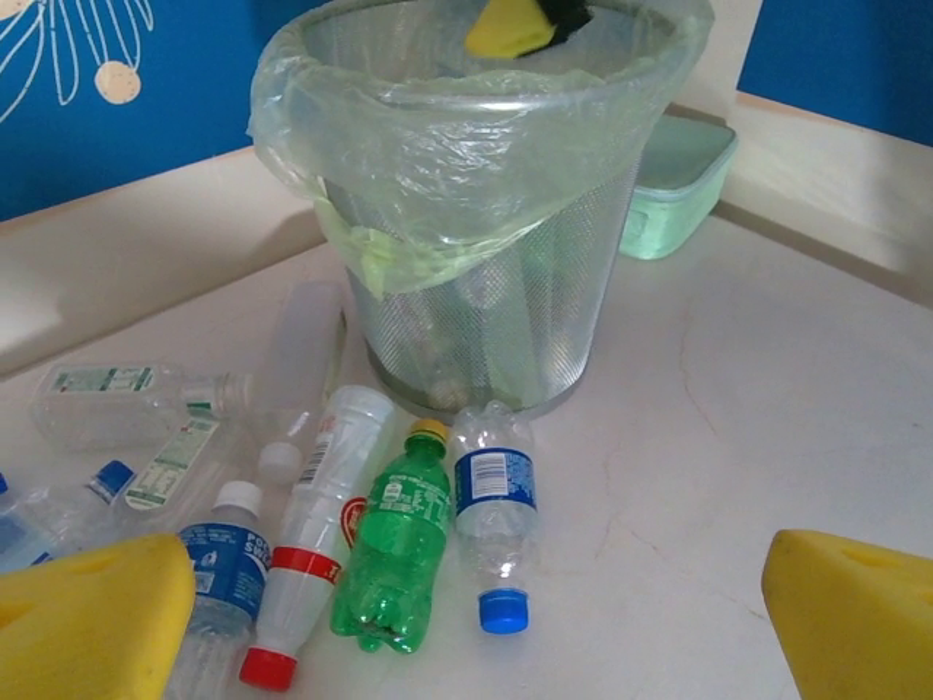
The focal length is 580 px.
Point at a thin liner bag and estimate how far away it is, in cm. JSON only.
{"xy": [438, 161], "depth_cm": 28.8}
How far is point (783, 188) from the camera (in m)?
0.734
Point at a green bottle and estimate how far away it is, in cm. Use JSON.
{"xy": [394, 547], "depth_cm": 35.4}
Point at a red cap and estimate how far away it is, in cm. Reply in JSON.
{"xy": [268, 670], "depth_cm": 32.7}
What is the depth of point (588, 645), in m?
0.359
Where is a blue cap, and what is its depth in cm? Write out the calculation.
Location: (503, 613)
Edge pixels: (480, 611), (528, 611)
Apparent size = 528 − 480 = 48 px
Physical size ≈ 2.9 cm
Distance = focal length × physical size / apparent size = 580 × 2.9 / 48 = 35.0 cm
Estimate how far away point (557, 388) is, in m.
0.486
